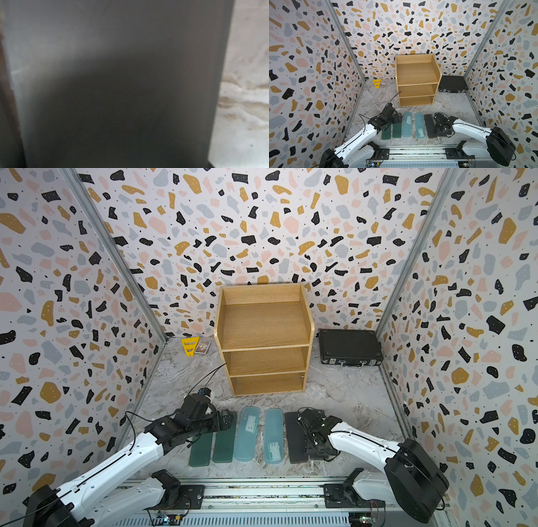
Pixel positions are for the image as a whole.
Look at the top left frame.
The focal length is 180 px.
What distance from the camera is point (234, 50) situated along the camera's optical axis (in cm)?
8.7

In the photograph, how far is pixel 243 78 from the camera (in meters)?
0.093

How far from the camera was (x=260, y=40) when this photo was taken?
0.086 metres

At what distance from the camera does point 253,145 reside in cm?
11.2

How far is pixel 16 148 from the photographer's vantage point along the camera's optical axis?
87mm

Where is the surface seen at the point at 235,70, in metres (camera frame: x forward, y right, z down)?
(0.091, 0.049, -0.007)

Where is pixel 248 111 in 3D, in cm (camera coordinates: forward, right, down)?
(10.2, 5.9, 1.2)

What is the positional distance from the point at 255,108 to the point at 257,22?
43mm

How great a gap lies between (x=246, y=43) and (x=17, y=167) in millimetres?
121

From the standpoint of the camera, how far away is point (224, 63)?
86 mm

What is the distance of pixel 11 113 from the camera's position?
0.086 metres

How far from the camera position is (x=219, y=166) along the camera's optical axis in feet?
0.378

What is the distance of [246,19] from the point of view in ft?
0.268

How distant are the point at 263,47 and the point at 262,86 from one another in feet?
0.064

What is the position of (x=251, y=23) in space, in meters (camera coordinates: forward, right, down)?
(0.083, 0.053, -0.026)
